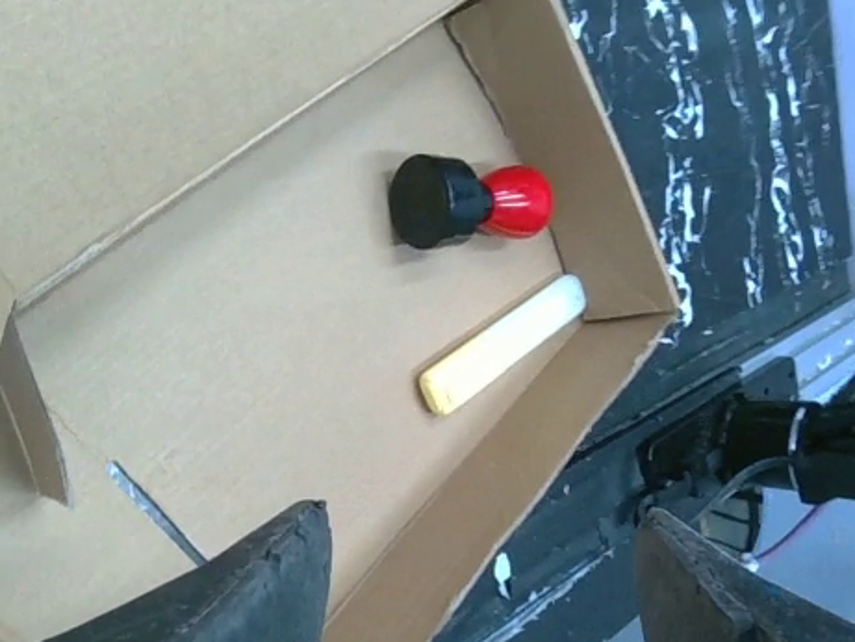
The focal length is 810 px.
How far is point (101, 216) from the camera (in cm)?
22.8
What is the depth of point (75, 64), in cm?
20.5
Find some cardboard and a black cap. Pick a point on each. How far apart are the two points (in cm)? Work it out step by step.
Cardboard: pixel (138, 162), depth ≈ 23.0 cm
Black cap: pixel (438, 195), depth ≈ 35.1 cm
Offset in the image plane ≈ 8.3 cm
Depth offset = 35.1 - 23.0 = 12.1 cm
Straight-line distance = √(offset in the image plane² + depth offset²) = √(8.3² + 12.1²) = 14.7 cm
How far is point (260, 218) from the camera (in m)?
0.327
